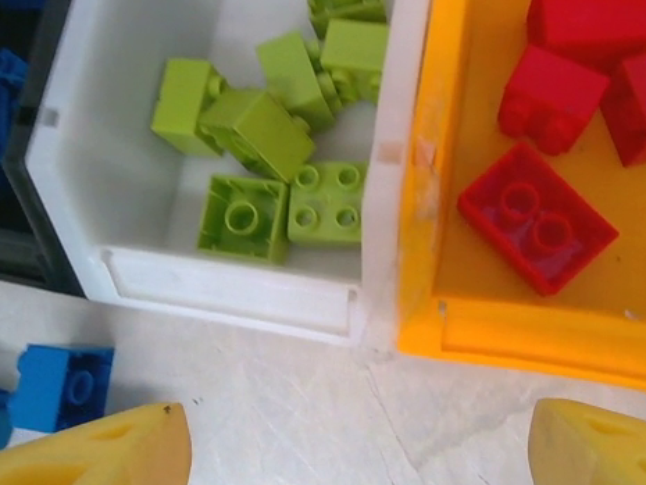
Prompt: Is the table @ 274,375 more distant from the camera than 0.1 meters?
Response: Yep

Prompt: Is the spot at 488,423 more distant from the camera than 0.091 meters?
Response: Yep

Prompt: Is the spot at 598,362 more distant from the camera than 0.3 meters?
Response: Nope

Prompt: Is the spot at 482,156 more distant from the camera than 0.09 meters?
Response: Yep

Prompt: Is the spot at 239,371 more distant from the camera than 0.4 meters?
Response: Nope

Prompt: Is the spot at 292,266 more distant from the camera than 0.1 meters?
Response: Yep

